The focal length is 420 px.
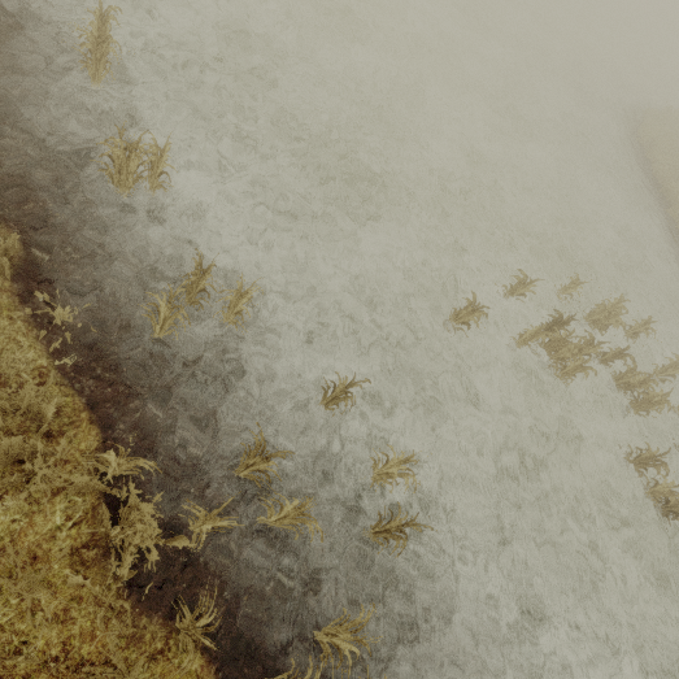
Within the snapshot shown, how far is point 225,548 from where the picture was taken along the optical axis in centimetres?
339

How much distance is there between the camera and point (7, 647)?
8.35 ft

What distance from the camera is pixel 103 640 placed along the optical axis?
2.77m

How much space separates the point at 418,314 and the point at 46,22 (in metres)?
6.02

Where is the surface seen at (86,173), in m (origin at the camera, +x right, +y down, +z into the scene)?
(-2.67, -1.75, 4.27)

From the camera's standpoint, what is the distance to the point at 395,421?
16.2 feet

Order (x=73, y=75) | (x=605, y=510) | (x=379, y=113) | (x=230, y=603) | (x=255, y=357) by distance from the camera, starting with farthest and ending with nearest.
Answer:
1. (x=379, y=113)
2. (x=605, y=510)
3. (x=73, y=75)
4. (x=255, y=357)
5. (x=230, y=603)

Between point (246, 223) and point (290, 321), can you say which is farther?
point (246, 223)

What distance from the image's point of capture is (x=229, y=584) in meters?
3.29

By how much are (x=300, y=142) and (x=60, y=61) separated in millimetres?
3224

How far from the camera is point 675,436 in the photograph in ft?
25.7

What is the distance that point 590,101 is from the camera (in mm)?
15603

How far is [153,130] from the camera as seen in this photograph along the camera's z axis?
16.5 ft

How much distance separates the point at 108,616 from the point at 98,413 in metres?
1.42

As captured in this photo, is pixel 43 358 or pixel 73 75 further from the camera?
pixel 73 75

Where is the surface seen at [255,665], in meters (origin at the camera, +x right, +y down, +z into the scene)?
(-0.63, 2.40, 3.13)

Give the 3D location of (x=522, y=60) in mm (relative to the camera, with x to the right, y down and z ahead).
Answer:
(6407, -9793, 14396)

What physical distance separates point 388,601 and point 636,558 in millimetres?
4269

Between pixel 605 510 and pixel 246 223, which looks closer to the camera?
pixel 246 223

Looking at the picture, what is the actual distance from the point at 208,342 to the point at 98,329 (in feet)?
3.20

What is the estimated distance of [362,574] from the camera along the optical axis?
3894mm

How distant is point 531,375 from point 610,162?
10672 millimetres

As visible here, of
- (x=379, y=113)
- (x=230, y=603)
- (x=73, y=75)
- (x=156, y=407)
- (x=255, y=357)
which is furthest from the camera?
(x=379, y=113)
